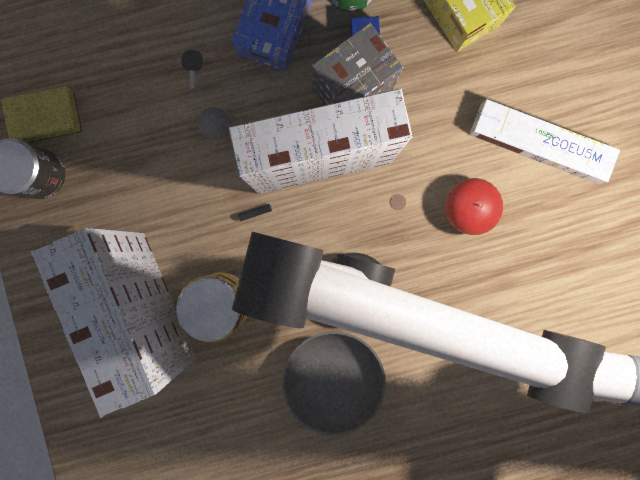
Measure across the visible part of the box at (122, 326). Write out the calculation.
True size ≈ 17.6 cm
Edges: (82, 230), (151, 395)
Size in pixels = sqrt((151 - 82)^2 + (395 - 230)^2) = 179 px
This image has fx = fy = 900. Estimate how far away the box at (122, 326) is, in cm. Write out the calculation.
Distance from the camera = focal length * true size / size in pixels = 900 * 17.6 / 179 = 88.5 cm
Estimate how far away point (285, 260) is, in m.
0.812
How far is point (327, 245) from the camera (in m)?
1.178
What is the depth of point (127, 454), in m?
1.175
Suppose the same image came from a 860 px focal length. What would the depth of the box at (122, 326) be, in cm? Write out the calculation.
Distance from the camera = focal length * true size / size in pixels = 860 * 17.6 / 179 = 84.6 cm
